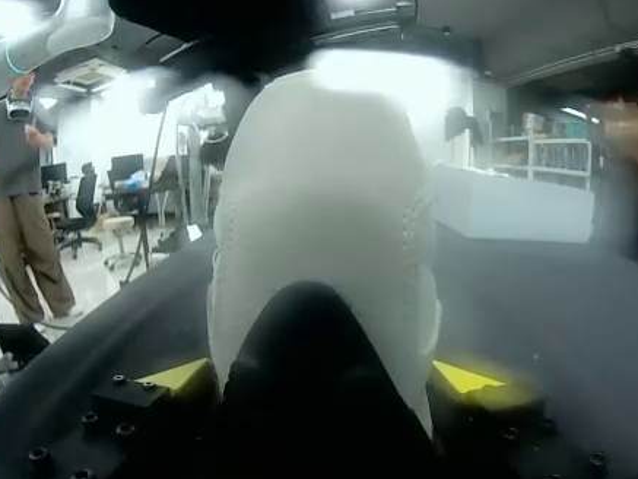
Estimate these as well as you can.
- Of the two, pixel x=149, y=281 and pixel x=413, y=285, which one is farther back?
- Pixel x=149, y=281.
- Of the two, pixel x=402, y=180 and pixel x=443, y=279, which one is farther back?
- Pixel x=443, y=279.
- Of the two, pixel x=295, y=154 and pixel x=104, y=314, which one is farther back?
- Pixel x=104, y=314.
